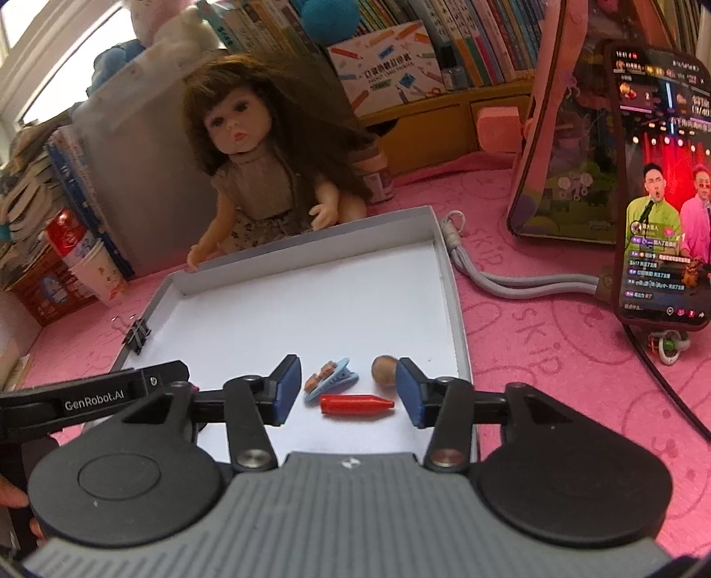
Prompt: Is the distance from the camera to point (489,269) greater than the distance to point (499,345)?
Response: yes

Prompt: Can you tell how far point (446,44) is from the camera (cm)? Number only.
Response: 30.5

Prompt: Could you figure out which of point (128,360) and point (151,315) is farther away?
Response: point (151,315)

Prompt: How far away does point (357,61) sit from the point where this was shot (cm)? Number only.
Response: 32.1

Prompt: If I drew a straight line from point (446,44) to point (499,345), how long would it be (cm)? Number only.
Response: 34.1

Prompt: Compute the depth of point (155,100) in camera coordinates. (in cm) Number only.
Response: 34.6

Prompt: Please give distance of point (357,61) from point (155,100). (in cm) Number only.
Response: 27.7

